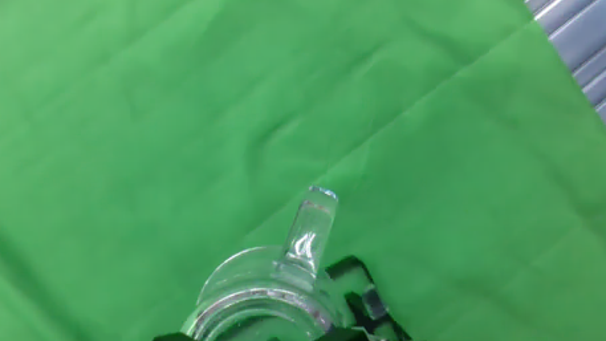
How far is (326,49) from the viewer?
19.83 inches

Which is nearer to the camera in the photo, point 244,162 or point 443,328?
point 244,162

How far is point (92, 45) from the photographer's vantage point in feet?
1.532

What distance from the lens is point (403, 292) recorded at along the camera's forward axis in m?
0.541

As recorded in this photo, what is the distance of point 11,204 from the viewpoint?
46.7cm

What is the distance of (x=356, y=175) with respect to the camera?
521mm

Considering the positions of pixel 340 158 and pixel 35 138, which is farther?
pixel 340 158

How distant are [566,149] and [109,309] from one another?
0.424 metres

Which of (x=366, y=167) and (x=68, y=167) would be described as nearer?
(x=68, y=167)

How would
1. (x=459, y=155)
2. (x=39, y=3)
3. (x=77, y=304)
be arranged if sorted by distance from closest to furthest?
(x=39, y=3) → (x=77, y=304) → (x=459, y=155)

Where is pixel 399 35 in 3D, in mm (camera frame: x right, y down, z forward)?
(82, -115, 514)

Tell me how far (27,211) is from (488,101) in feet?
1.310

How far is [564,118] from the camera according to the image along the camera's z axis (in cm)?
54.8

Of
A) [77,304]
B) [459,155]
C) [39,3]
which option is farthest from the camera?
[459,155]

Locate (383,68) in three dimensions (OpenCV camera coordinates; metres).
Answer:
(0.069, -0.087, 0.515)

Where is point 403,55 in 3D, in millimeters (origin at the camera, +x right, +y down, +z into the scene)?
(86, -98, 517)

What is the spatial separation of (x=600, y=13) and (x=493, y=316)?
0.287 metres

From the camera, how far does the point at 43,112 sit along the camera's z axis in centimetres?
46.5

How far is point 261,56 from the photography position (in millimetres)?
494

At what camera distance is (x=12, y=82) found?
45.8 cm

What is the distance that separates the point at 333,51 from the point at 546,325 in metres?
0.323

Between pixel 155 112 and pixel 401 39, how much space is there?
215mm

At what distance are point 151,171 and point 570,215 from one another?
378 mm
